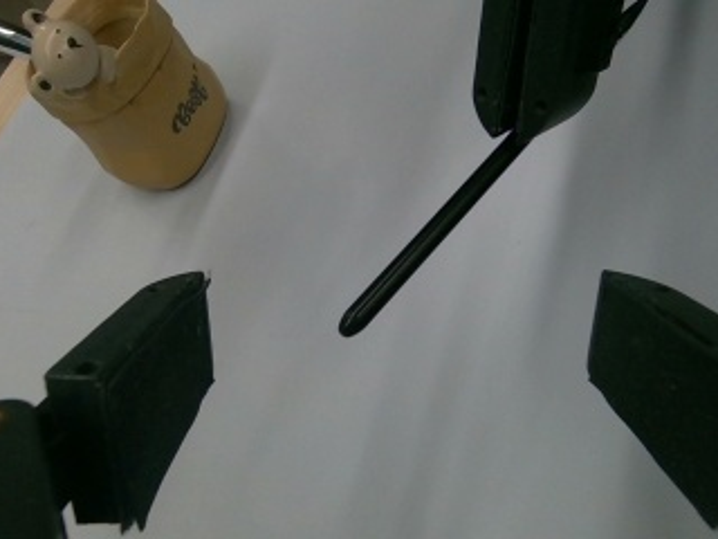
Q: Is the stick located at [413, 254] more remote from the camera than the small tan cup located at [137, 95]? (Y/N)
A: N
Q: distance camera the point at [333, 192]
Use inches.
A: 9.8
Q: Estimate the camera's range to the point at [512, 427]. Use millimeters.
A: 181
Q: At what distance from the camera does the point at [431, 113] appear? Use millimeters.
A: 251
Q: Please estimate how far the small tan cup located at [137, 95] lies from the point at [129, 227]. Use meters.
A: 0.083
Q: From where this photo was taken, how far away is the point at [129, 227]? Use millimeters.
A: 285
